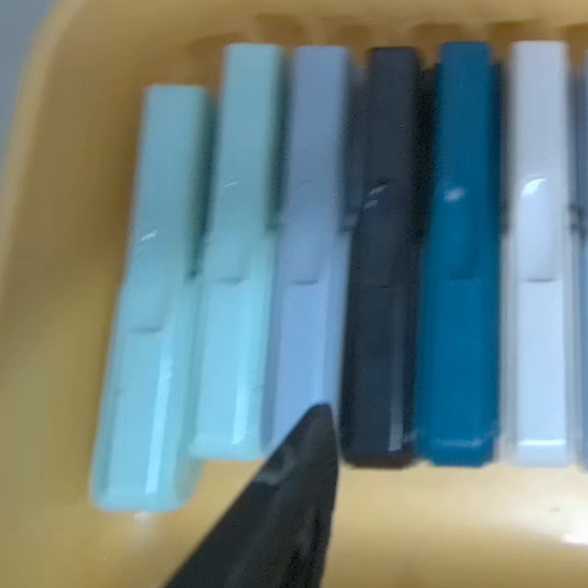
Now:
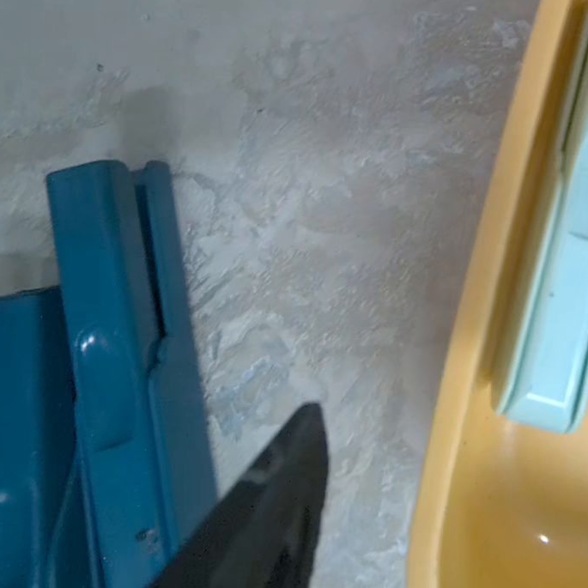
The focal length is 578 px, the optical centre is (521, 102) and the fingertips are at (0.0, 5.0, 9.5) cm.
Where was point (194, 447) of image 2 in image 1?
out of view
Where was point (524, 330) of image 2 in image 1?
[103, 428]
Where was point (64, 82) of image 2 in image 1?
out of view
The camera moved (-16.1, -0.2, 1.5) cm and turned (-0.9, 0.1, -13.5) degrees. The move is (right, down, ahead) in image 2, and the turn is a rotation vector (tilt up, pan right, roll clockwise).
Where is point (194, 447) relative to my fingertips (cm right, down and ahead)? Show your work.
Match in image 1: out of view, so can't triangulate
Depth by eye ~ 19.5 cm
Right of the camera ~ -11.0 cm
Down from the camera ~ 10.9 cm
Offset = (right, down, depth) - fingertips = (-11.0, 10.9, 19.5) - (0.0, 5.0, 9.5) = (-11.0, 5.9, 10.0) cm
Would the fingertips close on that exact spot? no
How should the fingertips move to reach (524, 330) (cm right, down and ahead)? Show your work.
Match in image 1: (103, 428)
Lens distortion: small
Without the rotation = (103, 428) rotated by (0.9, -0.1, 13.5) degrees = (41, 311)
Disparity in x = 41 - 524 = -483 px
Pixels from centre = 41 - 521 = -480 px
Depth = (focal length * move right - pixels from centre * move ahead) / disparity = (578 * (-16.1) - (-480) * 1.5) / (-483) = (-9305.8 - (-720)) / (-483) = -8585.8 / (-483) = 17.8 cm
Right of the camera ~ 0.1 cm
Down from the camera ~ 6.6 cm
Offset = (right, down, depth) - fingertips = (0.1, 6.6, 17.8) - (0.0, 5.0, 9.5) = (0.1, 1.6, 8.3) cm
Would the fingertips close on that exact spot? no
